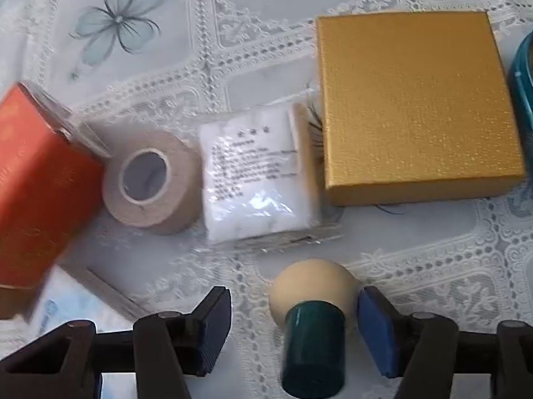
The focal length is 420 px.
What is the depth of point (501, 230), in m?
0.19
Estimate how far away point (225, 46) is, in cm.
23.3
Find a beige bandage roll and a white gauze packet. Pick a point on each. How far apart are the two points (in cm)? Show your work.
Beige bandage roll: at (151, 188), depth ≈ 19.5 cm
White gauze packet: at (259, 176), depth ≈ 18.1 cm
Difference across the image ≈ 5.5 cm
Depth difference = 19.5 − 18.1 = 1.4 cm
Total distance = √(difference across the image² + depth difference²) = √(5.5² + 1.4²) = 5.7 cm
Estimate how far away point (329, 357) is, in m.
0.12
